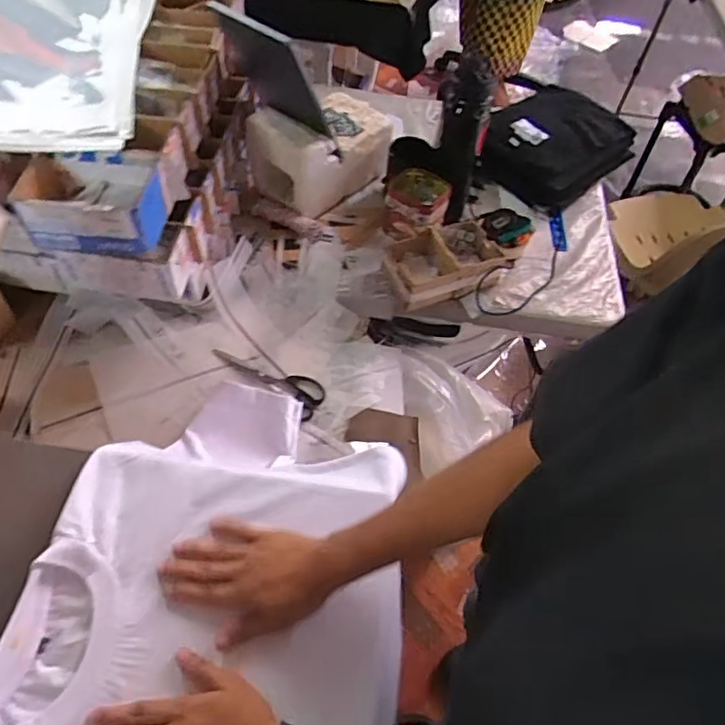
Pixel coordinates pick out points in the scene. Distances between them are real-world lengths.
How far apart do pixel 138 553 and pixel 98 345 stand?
1.261 ft

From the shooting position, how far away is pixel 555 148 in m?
1.083

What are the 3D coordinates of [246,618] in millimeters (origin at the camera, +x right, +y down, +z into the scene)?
(-110, 242, 535)

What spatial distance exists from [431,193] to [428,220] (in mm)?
54

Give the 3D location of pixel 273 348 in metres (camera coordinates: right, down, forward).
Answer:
(-0.137, -0.022, 0.871)

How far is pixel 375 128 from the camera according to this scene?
3.291ft

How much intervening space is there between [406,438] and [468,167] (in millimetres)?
613

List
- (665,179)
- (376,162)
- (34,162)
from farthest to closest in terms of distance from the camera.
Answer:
(665,179) → (376,162) → (34,162)

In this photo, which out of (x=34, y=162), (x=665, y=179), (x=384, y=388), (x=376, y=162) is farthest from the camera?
(x=665, y=179)

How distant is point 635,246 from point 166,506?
1.419 metres

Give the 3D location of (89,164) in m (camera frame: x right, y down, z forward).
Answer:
(-0.344, -0.250, 0.714)

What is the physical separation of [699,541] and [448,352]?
762 mm

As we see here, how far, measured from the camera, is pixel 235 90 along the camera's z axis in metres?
0.998

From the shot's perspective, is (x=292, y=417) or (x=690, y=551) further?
(x=690, y=551)

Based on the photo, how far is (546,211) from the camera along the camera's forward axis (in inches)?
41.88

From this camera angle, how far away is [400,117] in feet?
3.970

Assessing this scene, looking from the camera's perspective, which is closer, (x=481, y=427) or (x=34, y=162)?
(x=34, y=162)

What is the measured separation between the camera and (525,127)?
1090mm

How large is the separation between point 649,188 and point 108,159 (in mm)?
2251

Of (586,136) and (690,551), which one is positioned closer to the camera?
(690,551)

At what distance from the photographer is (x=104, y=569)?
1.838 ft

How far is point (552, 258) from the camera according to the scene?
3.295 ft

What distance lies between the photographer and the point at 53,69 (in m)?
0.782
